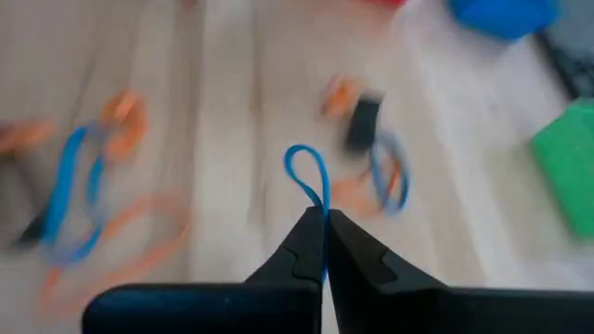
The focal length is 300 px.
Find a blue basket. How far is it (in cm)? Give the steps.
Pixel: (508, 19)
Edges: (459, 20), (552, 20)
Size in pixels = 552 - 459 = 93 px
Real size ≈ 13.2 cm
Depth = focal length · real size / size in pixels = 300 · 13.2 / 93 = 42.6 cm
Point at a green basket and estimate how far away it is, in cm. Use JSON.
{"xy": [563, 142], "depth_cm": 33.0}
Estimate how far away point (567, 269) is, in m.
0.295
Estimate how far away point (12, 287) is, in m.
0.139
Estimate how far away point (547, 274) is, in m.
0.281
